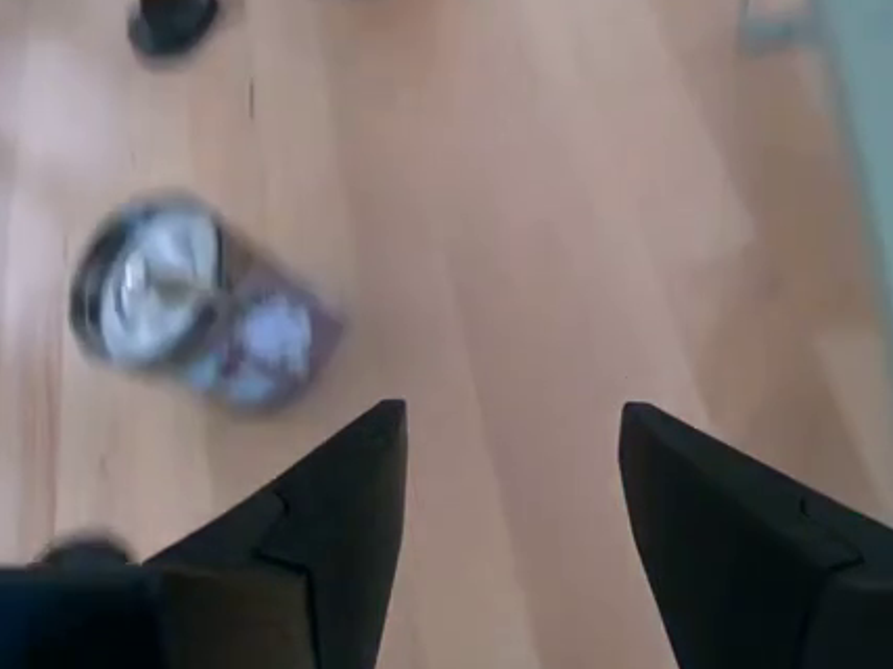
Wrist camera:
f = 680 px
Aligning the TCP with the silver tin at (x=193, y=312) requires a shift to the left.
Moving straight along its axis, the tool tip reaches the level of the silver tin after 14.9cm.
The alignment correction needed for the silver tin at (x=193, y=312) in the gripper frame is 11.2cm to the left and 3.4cm down.
